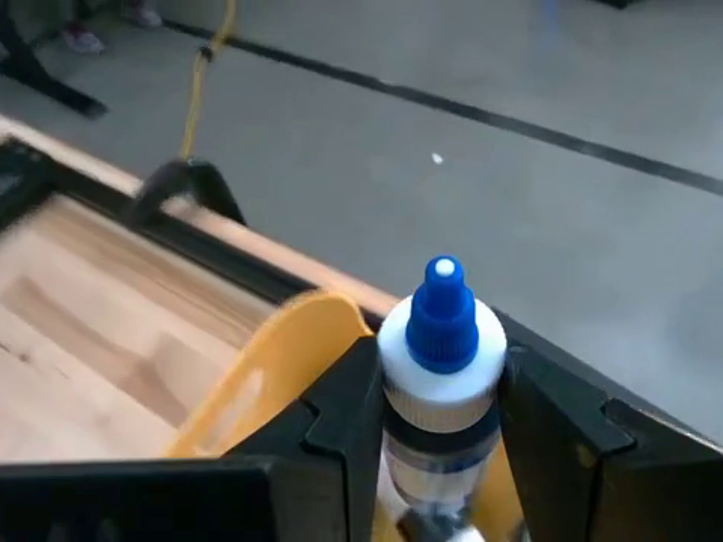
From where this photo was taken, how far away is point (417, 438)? 0.10 m from the camera.
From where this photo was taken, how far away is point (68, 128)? 2.01 m from the camera.
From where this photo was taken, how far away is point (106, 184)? 0.41 m from the camera.
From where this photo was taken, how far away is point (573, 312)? 1.27 m from the camera.
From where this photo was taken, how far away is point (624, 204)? 1.47 m from the camera.
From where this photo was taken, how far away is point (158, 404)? 0.30 m from the camera.
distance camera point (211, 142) The camera is 1.86 m from point (211, 142).
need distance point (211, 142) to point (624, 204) About 1.46 m.
